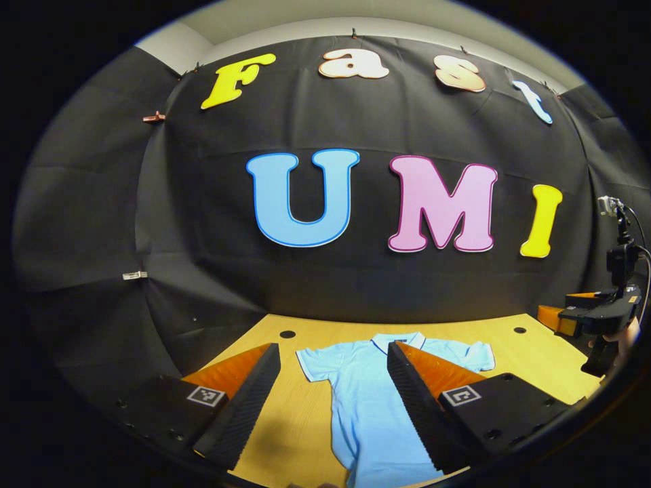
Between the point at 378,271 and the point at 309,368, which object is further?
the point at 378,271

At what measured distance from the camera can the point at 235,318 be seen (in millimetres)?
748

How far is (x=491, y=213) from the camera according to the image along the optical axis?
52.3cm

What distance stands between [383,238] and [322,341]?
393 millimetres

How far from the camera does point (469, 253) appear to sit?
0.570 meters

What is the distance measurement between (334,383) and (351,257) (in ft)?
1.306

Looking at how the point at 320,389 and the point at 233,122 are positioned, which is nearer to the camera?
the point at 320,389

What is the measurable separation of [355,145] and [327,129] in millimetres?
103

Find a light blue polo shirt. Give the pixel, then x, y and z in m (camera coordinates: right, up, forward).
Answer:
[369,400], at (0.087, -0.370, 0.334)

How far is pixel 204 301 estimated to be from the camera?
0.690 meters

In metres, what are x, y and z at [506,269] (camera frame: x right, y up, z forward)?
(0.625, -0.096, 0.555)

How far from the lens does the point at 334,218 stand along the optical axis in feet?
1.982

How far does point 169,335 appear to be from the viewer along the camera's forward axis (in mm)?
576

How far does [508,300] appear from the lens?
22.93 inches

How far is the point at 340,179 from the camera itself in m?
0.573

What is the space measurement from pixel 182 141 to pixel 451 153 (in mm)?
944

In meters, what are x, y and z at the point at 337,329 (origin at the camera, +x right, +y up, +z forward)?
(0.037, -0.321, 0.663)

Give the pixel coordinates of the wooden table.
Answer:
[301, 420]

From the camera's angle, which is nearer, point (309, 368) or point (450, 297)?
point (309, 368)
